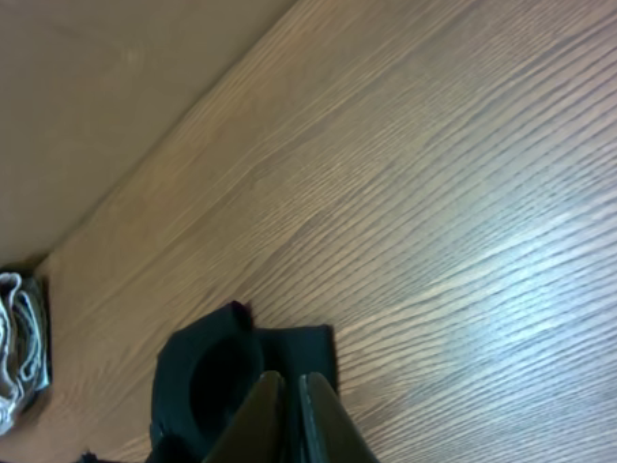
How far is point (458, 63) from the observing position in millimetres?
404

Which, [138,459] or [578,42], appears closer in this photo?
[578,42]

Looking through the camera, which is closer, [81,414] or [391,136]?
[391,136]

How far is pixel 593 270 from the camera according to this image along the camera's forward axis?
32.1 cm

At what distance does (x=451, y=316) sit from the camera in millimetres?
371

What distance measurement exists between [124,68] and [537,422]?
0.54m

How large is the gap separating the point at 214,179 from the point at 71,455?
48.1 cm

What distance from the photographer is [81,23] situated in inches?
17.32

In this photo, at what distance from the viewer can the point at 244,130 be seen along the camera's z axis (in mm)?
547

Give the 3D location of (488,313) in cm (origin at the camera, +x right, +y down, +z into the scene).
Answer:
(14.2, 6.5, 35.6)

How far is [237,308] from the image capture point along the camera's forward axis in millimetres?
493

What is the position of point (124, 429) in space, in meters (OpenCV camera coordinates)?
(-0.251, 0.271, 0.588)

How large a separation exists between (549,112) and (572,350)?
18.2 centimetres

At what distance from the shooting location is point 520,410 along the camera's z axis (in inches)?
13.05

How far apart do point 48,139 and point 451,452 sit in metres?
0.57

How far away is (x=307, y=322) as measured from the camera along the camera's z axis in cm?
45.1

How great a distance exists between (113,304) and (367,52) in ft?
1.63

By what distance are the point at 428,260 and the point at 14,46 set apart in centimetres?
45.5

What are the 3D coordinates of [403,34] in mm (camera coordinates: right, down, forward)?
(94, -194, 440)

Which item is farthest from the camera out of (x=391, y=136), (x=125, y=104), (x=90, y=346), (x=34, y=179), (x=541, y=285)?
(x=90, y=346)

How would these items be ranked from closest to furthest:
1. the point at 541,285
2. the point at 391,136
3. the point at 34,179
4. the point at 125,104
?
the point at 541,285
the point at 391,136
the point at 125,104
the point at 34,179

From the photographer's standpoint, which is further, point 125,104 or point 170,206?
point 170,206

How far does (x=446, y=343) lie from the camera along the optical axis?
37.0cm
